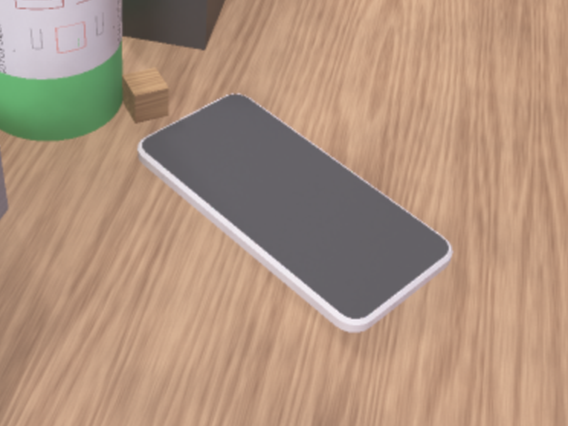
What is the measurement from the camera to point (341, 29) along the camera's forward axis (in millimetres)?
577

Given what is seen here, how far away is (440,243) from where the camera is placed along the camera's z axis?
0.445m

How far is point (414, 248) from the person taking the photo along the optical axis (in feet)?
1.447

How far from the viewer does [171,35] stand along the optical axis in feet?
1.791

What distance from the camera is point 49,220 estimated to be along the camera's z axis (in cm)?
44.3
